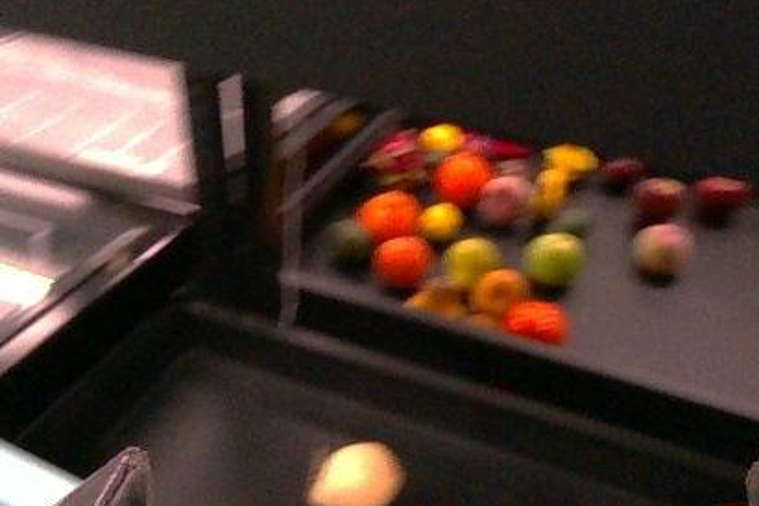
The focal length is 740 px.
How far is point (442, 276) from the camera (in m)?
1.166
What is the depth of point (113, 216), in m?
0.983
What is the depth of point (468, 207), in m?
1.358
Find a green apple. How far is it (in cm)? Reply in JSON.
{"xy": [554, 257], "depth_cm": 117.0}
